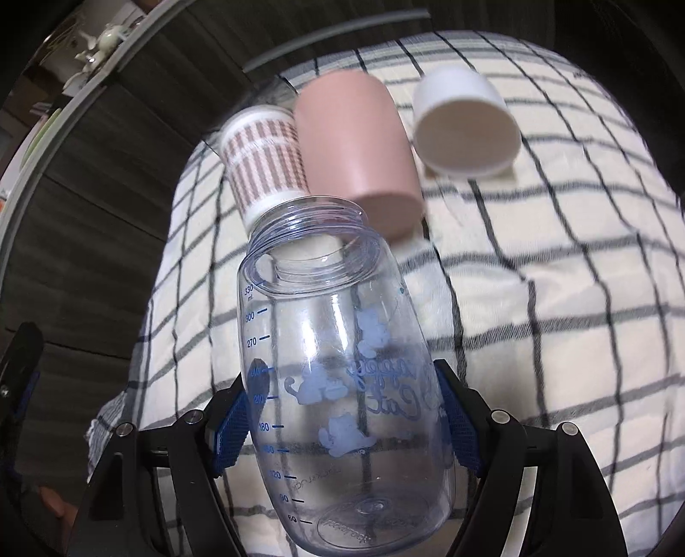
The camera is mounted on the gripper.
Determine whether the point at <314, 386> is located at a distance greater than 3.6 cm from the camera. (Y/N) Y
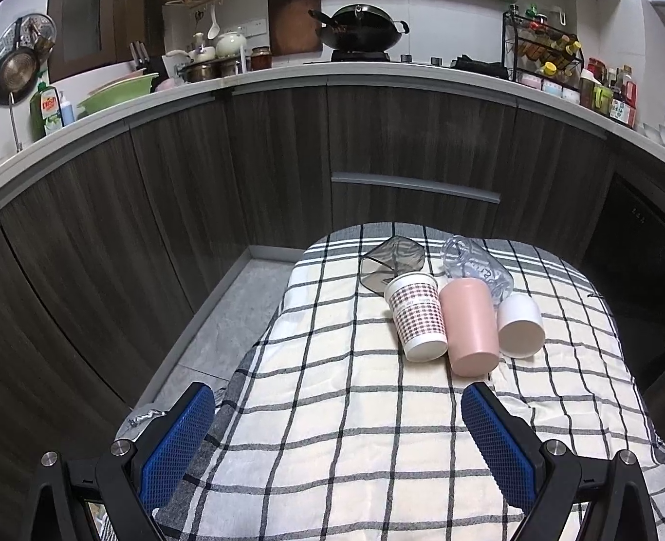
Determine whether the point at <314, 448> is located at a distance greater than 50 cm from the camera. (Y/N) N
